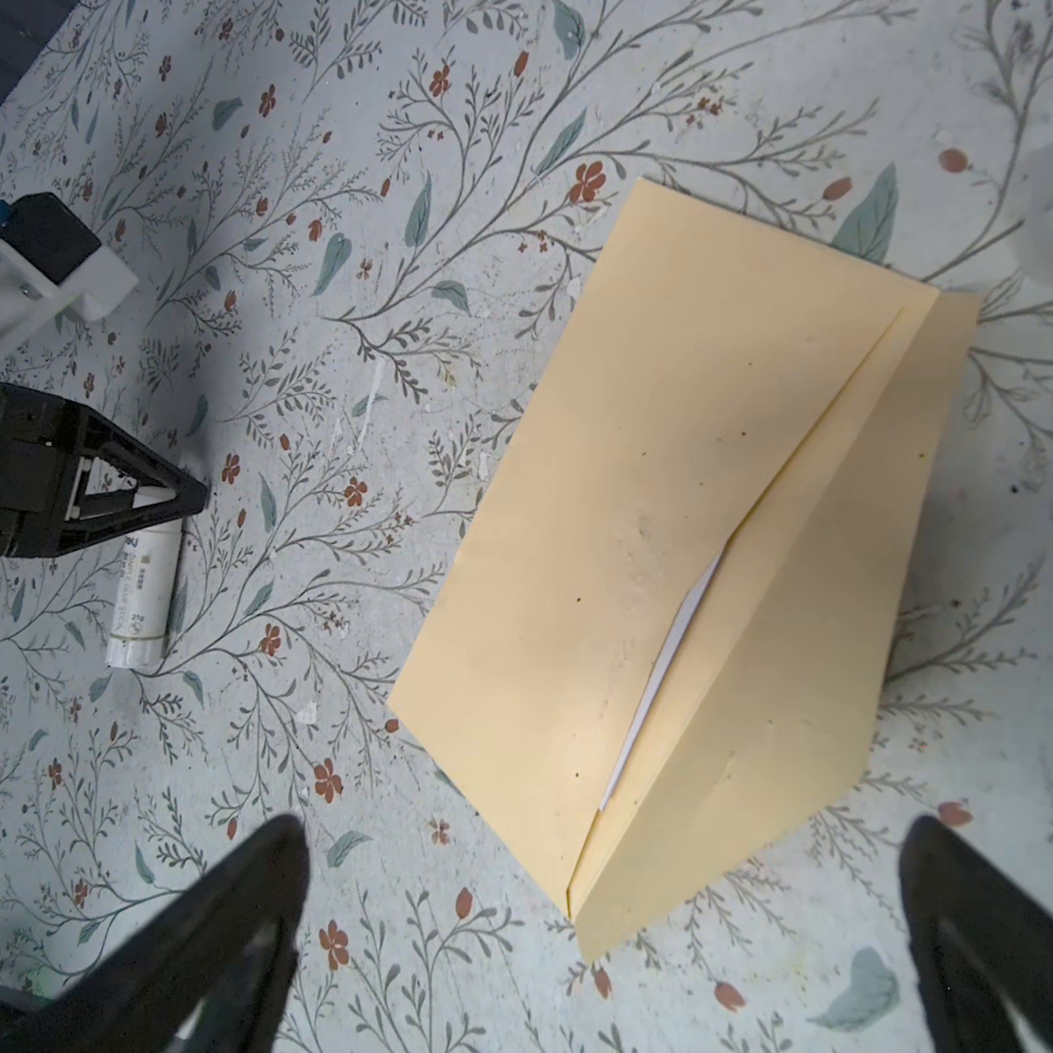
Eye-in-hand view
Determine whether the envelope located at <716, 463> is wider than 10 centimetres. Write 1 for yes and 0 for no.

1

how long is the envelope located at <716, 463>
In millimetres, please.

Roughly 220 millimetres

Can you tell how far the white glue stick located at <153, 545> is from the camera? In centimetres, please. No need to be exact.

Roughly 33 centimetres

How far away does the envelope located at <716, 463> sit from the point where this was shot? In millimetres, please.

Roughly 192 millimetres

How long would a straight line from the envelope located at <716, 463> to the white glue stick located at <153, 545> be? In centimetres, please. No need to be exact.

Roughly 32 centimetres

